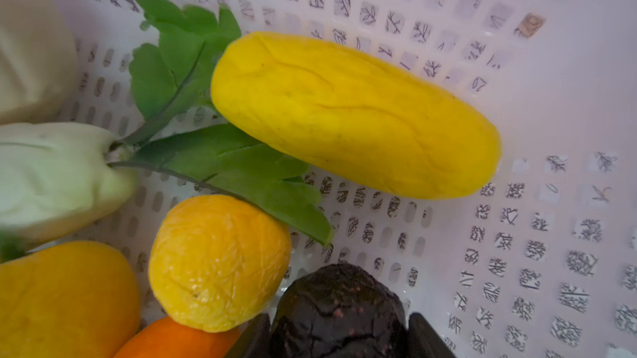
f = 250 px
Teleop check — nudging the hand 4.8 centimetres forward, would it still be short of the yellow toy fruit at x=341, y=110? -> No.
Exercise: find the lateral displacement from the fingertips to the white perforated basket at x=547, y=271. Roughly is fine. -> Right 7 centimetres.
depth of the white perforated basket
Roughly is fine. -> 9 centimetres.
where's the yellow round fruit at x=220, y=259 from the tool tip, lateral vertical and depth
Roughly is fine. -> Left 4 centimetres, then up 2 centimetres, then forward 1 centimetre.
